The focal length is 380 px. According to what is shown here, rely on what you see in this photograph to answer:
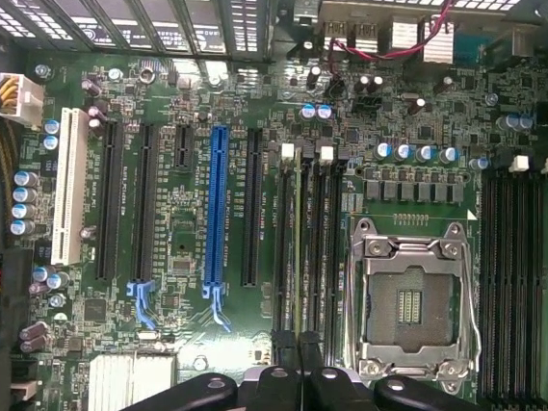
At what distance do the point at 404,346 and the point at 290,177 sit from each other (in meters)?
0.119

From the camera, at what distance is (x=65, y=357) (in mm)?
214

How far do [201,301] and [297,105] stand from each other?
0.419ft

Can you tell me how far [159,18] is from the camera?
18.3cm

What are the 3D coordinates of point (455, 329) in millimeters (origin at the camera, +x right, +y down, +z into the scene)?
(107, 74, 223)

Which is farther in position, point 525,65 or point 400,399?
point 525,65

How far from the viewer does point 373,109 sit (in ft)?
0.731

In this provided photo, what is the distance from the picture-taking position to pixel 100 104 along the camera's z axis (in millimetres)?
219

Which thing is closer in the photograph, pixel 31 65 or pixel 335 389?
pixel 335 389

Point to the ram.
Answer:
(298, 237)

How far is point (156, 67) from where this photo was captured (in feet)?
0.730

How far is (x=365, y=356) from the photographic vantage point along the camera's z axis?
218 mm

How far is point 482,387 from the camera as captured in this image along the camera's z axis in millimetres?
221

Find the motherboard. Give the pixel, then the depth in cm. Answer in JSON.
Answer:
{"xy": [181, 283], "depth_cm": 21.8}

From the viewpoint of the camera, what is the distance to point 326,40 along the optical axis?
0.697 feet

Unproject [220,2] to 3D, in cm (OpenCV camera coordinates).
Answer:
(-2.4, -8.9, 16.5)

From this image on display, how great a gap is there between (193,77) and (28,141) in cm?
10.1

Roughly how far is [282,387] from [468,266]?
0.573 feet

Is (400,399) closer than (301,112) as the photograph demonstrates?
Yes
